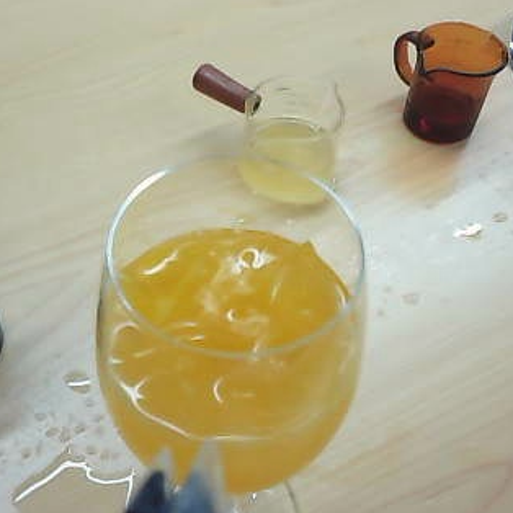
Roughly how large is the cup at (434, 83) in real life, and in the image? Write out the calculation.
Actual size ≈ 7.9 cm
Edges: (411, 130), (466, 22)
Size in the image = √((466 - 411)² + (130 - 22)²) = 121 px
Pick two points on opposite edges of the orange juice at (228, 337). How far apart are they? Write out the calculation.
Actual size ≈ 7.2 cm
Edges: (224, 472), (233, 229)
Size in the image = √((233 - 224)² + (472 - 229)²) = 243 px
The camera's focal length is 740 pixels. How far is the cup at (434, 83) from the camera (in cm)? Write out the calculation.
Depth = focal length · actual size / size in the image = 740 · 7.9 / 121 = 48.3 cm
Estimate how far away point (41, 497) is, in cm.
33.7
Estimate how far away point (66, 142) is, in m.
0.49
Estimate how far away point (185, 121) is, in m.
0.51
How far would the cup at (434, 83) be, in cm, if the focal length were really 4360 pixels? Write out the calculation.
Depth = focal length · actual size / size in the image = 4360 · 7.9 / 121 = 284.7 cm
